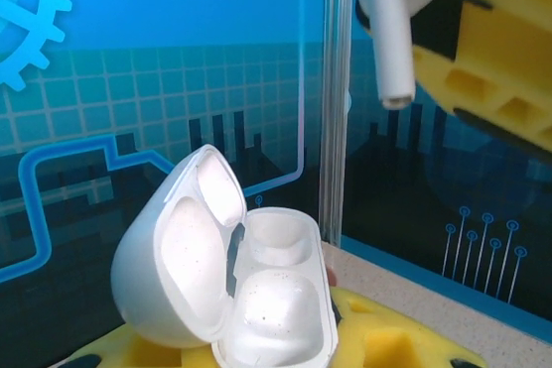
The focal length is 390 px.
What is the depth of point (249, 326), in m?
0.07
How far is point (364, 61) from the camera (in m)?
0.72
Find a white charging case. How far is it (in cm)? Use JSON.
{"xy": [194, 285], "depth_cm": 6.0}
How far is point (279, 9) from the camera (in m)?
0.65
